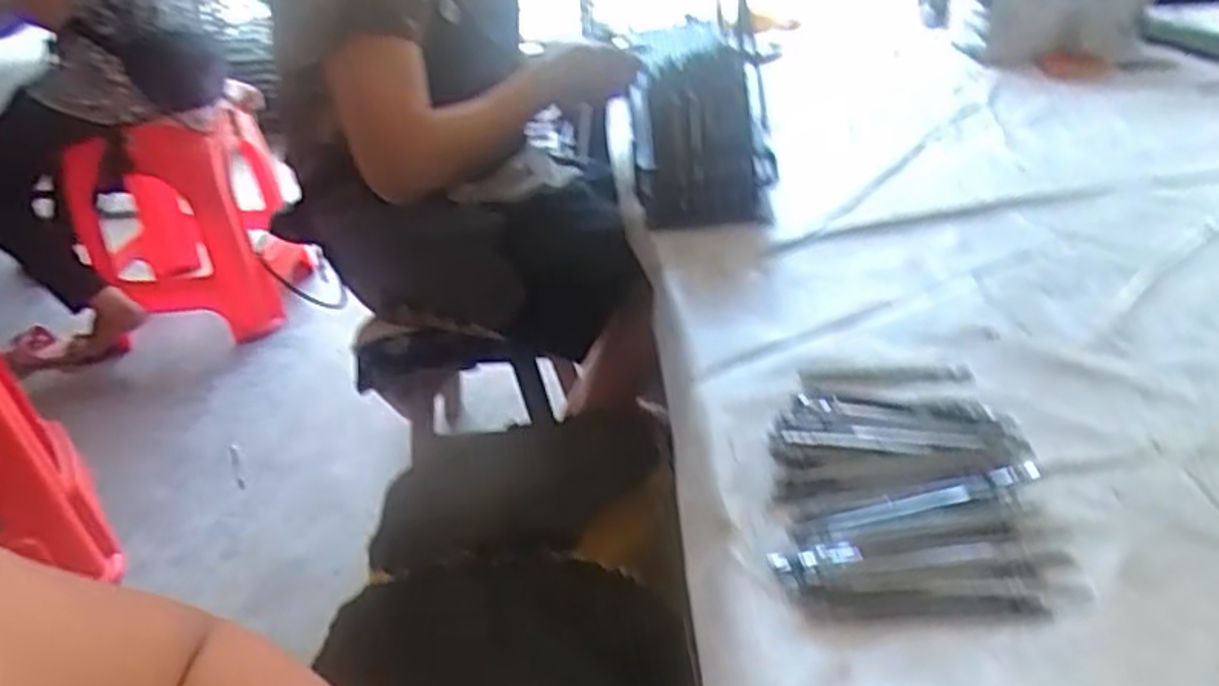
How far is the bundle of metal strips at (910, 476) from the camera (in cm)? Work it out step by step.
Edge pixels: (766, 557), (1074, 557)
Physical size ≈ 21.0 cm
Size in pixels = 1074 − 766 = 308 px
Focal length ≈ 860 px
Distance = focal length × physical size ÷ size in pixels = 860 × 21.0 ÷ 308 = 58.6 cm
